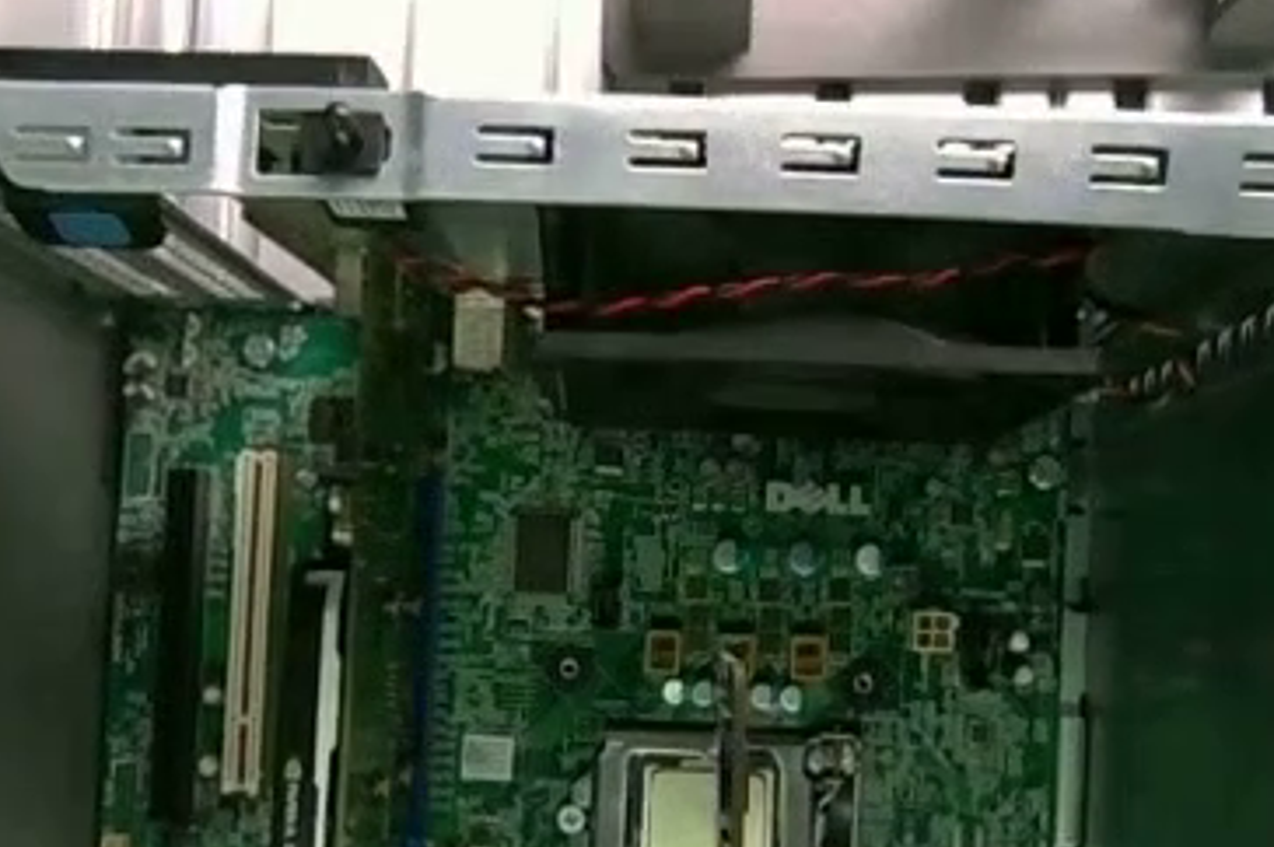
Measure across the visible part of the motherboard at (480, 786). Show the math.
Physical span ≈ 24.2 cm
Edges: (106, 776), (1051, 802)
Span in pixels = sqrt((1051 - 106)^2 + (802 - 776)^2) = 945 px
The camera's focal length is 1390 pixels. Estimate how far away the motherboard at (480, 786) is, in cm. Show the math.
Distance = focal length * physical span / span in pixels = 1390 * 24.2 / 945 = 35.6 cm
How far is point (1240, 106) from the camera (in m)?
0.368
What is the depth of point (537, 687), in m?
0.356
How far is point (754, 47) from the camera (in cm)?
36.7
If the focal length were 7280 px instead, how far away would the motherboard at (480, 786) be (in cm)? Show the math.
Distance = focal length * physical span / span in pixels = 7280 * 24.2 / 945 = 186.4 cm
